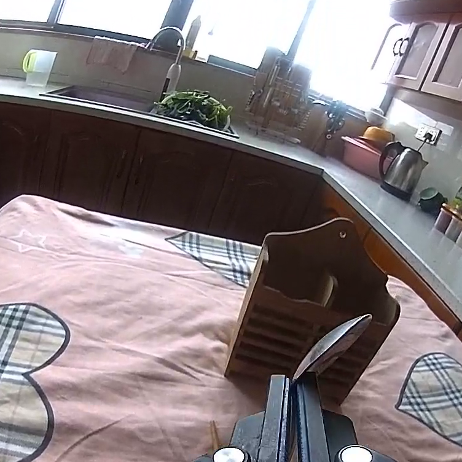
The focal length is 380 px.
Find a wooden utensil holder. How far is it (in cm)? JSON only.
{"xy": [314, 279], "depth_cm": 40.4}
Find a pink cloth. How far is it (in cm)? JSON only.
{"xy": [134, 389], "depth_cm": 32.3}
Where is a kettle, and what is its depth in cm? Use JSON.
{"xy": [407, 165], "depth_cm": 152.6}
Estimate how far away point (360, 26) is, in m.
1.787
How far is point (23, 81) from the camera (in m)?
1.222
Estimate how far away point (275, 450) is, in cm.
8.1
